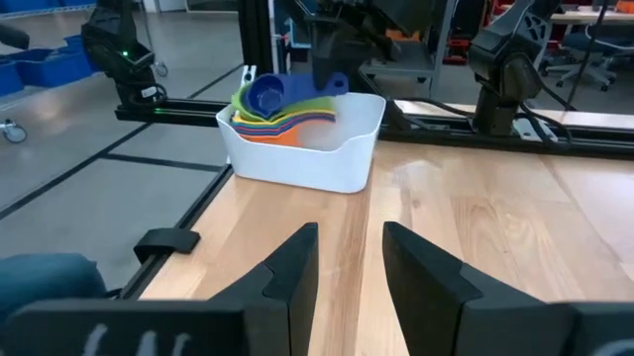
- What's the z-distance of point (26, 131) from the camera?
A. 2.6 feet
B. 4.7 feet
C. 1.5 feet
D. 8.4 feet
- D. 8.4 feet
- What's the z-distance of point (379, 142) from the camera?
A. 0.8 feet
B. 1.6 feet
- B. 1.6 feet
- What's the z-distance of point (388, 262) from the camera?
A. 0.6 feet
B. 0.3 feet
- B. 0.3 feet
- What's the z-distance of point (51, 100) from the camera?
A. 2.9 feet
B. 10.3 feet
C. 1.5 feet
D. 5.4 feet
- B. 10.3 feet
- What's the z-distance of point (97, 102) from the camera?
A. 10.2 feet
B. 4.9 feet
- A. 10.2 feet
